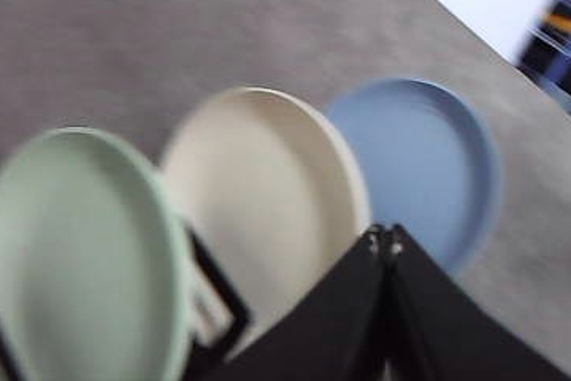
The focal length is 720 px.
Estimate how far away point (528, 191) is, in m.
0.879
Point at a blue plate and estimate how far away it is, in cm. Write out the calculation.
Pixel: (424, 150)
Opposite edges: (389, 80), (468, 257)
Apparent span = sqrt((468 - 389)^2 + (257 - 80)^2) = 194 px
Real span: about 17.4 cm
Distance from the camera = focal length * real span / apparent span = 720 * 17.4 / 194 = 64.6 cm
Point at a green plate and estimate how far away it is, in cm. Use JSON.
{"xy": [75, 245], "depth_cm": 44.5}
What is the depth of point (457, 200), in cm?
62.0
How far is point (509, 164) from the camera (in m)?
0.909
